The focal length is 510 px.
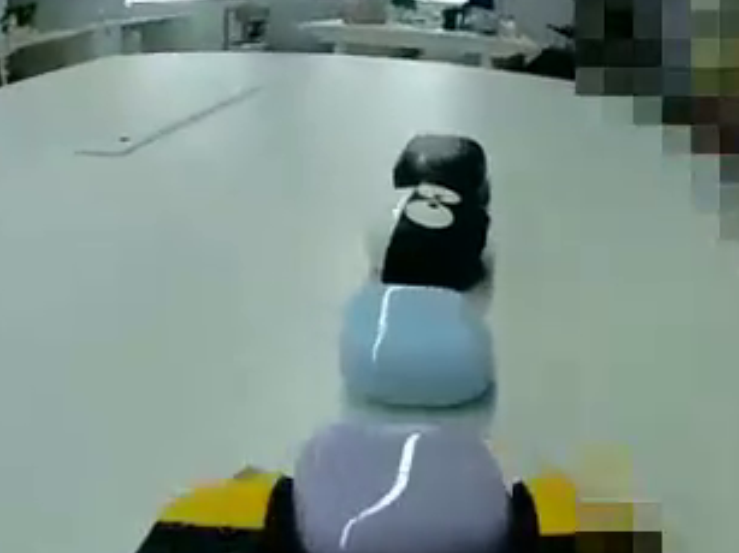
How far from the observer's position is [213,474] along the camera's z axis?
130mm

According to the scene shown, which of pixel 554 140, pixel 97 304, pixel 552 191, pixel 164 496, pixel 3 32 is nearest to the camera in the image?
pixel 164 496

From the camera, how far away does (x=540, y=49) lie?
2.235 m

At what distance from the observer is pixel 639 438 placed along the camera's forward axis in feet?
0.472

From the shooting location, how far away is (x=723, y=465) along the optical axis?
129 millimetres

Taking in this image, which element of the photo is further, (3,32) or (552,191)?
(3,32)

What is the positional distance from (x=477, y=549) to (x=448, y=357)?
68 mm

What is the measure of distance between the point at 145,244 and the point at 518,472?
8.04 inches

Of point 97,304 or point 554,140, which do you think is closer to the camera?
point 97,304

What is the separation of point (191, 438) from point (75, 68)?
1.076 meters

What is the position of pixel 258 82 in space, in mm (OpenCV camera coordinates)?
(-158, -268, 661)

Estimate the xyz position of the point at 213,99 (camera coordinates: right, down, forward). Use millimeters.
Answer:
(-189, -208, 559)

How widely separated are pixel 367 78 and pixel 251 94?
208 millimetres

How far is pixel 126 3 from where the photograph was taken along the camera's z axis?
4194 mm

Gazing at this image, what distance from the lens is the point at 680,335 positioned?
0.192m

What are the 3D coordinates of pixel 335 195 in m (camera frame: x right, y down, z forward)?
(-0.021, -0.049, 0.309)

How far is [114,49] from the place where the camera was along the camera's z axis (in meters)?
3.270

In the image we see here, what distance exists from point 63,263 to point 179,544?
0.636ft

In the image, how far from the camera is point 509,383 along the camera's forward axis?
0.169 meters

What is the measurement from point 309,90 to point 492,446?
0.569 meters

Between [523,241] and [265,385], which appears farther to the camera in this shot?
[523,241]

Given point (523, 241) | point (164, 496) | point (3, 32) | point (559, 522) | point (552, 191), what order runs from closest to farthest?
point (559, 522) < point (164, 496) < point (523, 241) < point (552, 191) < point (3, 32)

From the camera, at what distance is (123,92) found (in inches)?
23.75
